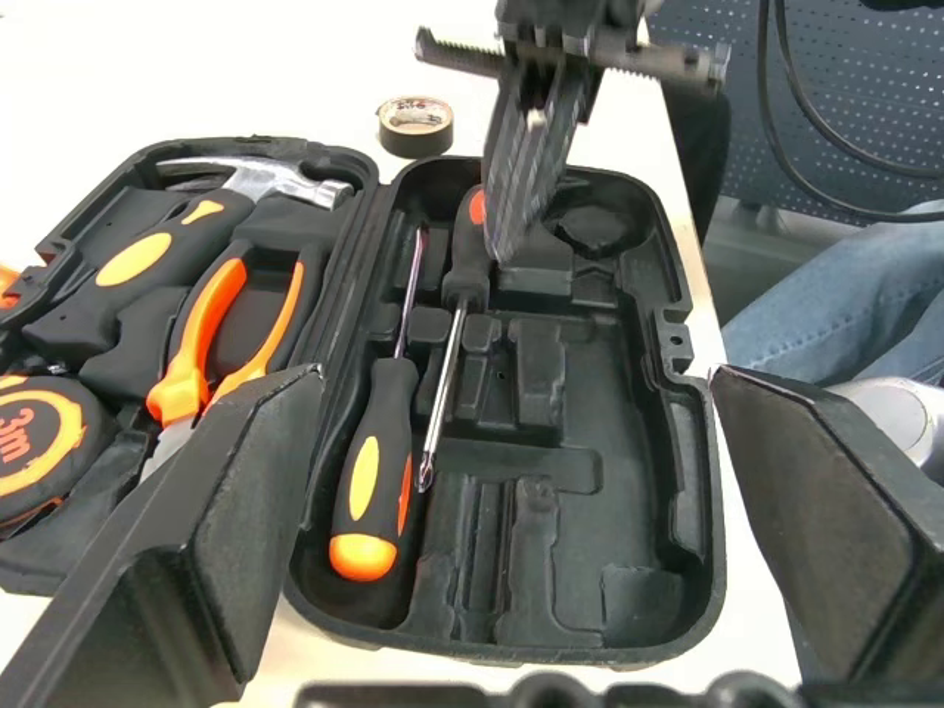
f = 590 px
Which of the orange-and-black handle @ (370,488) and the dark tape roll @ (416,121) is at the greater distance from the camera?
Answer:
Probably the dark tape roll.
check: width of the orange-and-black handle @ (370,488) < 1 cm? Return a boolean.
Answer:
false
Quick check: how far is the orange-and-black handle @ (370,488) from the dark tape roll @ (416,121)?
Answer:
About 26.7 cm, straight-line.
